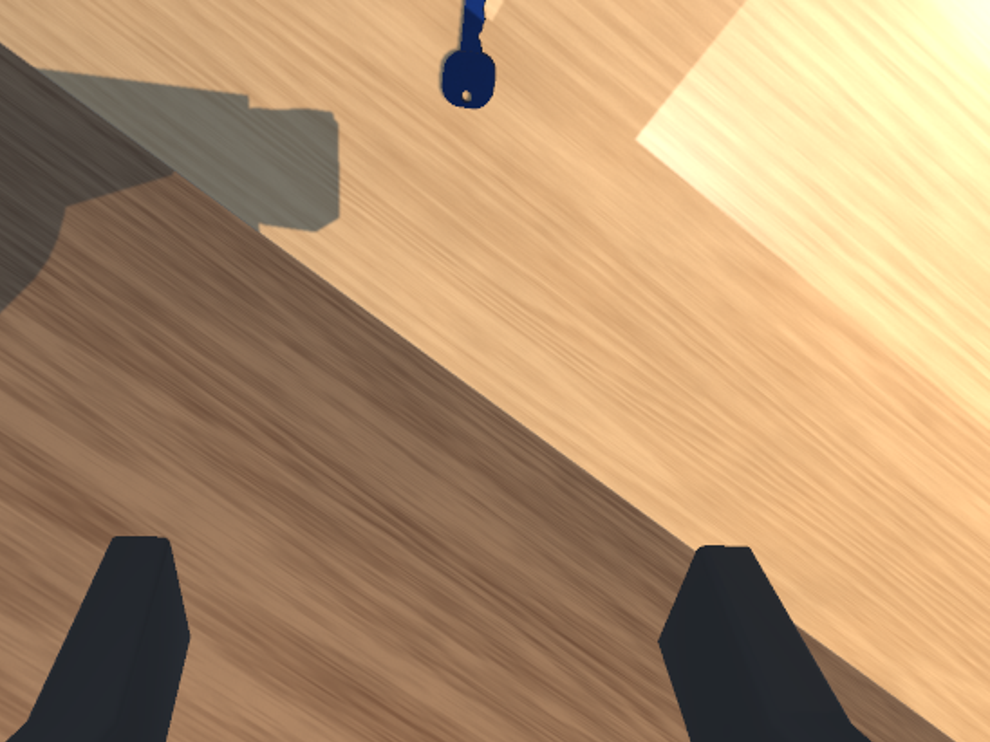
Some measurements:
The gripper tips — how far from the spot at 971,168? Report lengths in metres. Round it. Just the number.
0.25
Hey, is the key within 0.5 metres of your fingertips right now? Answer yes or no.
Yes
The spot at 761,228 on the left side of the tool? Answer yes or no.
No
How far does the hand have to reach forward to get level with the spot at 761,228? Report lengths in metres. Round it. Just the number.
0.18
